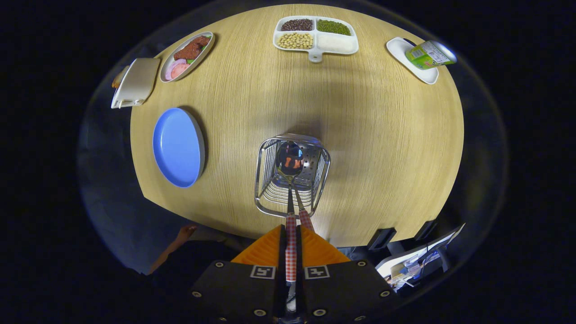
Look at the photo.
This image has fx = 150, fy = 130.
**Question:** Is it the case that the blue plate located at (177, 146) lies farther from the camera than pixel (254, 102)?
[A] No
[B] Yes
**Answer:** [B]

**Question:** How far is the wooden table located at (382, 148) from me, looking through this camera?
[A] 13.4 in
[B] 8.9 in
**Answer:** [B]

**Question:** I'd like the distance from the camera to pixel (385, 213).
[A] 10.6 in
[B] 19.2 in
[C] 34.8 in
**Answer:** [A]

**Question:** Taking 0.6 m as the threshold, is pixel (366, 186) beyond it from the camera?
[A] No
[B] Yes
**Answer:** [A]

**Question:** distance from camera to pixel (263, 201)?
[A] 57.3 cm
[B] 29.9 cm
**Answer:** [B]

